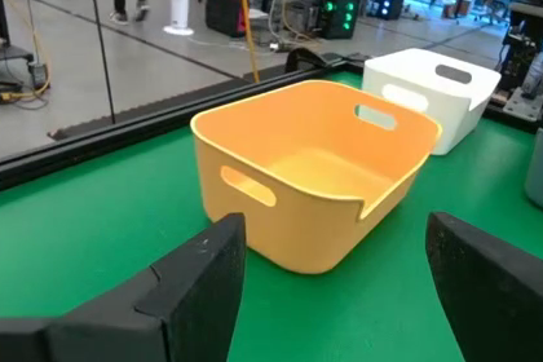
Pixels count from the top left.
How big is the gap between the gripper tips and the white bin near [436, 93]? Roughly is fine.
Looks like 40 centimeters.
